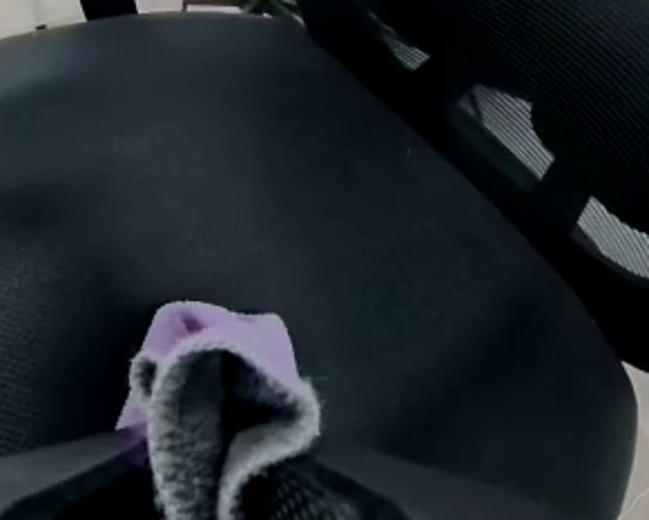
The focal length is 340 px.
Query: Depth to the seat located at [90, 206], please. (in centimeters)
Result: Depth: 12.8 cm.
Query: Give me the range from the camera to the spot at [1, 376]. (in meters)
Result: I'd estimate 0.080 m.
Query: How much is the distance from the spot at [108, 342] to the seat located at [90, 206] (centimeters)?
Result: Around 6.8 cm.
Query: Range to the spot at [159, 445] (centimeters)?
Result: Approximately 7.0 cm.
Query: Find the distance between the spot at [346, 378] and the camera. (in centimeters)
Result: It's roughly 13.7 cm from the lens.
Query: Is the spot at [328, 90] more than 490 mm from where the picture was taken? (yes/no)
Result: No
